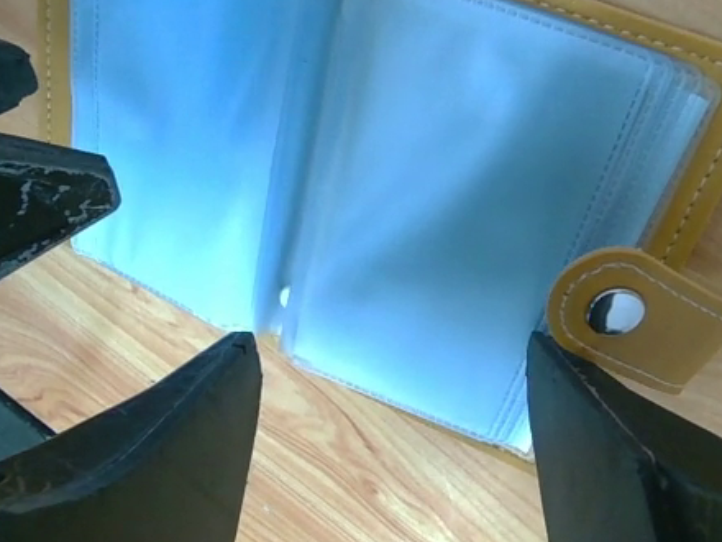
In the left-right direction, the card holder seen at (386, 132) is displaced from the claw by five millimetres right.
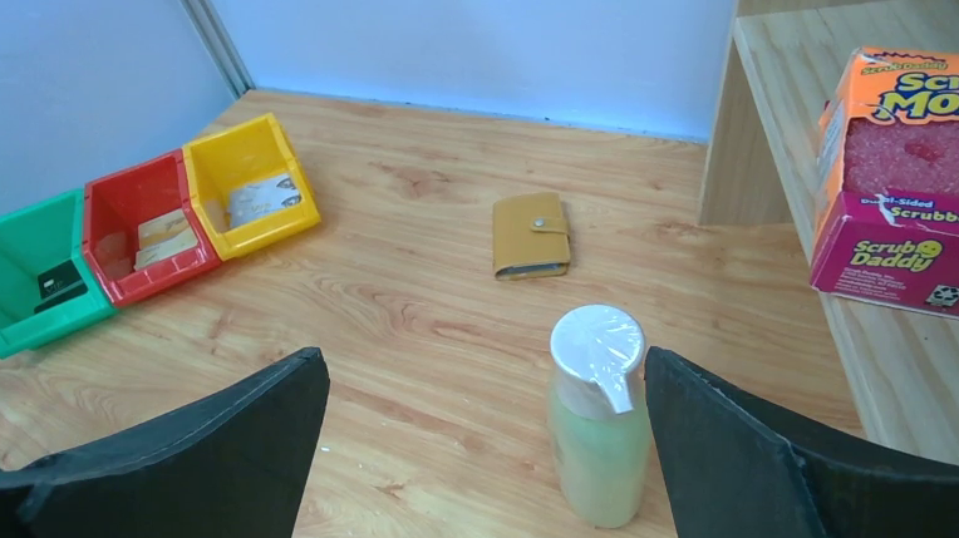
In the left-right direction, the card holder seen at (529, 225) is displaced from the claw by fifty-one millimetres right.
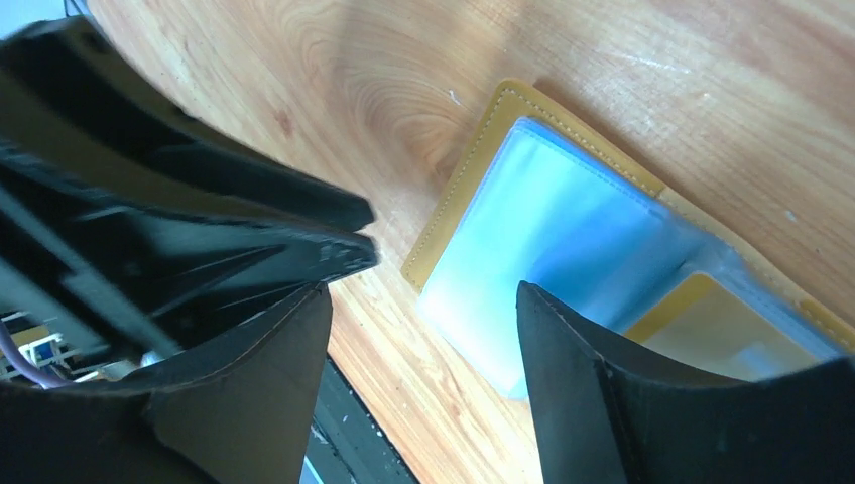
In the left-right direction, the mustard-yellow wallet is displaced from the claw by forty-eight millimetres right.
